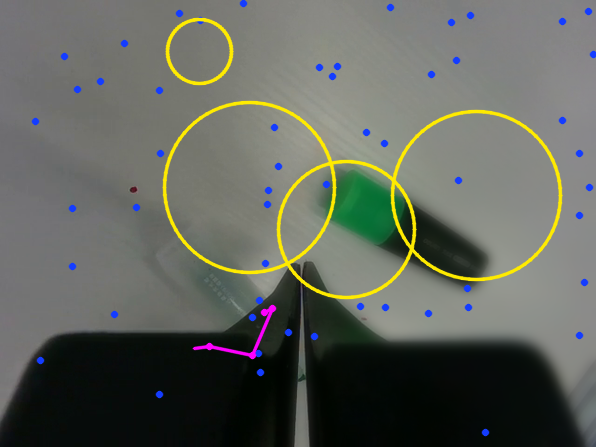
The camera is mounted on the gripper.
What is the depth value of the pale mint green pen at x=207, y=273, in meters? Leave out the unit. 0.174
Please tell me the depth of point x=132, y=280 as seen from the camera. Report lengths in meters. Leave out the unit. 0.165
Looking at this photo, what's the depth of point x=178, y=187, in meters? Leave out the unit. 0.160
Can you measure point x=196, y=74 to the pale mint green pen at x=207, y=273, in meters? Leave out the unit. 0.089
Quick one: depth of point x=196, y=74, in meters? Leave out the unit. 0.151
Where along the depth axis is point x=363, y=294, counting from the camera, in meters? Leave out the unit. 0.204
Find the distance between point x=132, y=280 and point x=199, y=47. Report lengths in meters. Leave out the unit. 0.106
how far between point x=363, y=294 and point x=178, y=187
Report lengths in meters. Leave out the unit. 0.113
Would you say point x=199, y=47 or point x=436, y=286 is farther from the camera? point x=436, y=286
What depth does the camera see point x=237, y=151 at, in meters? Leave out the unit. 0.164
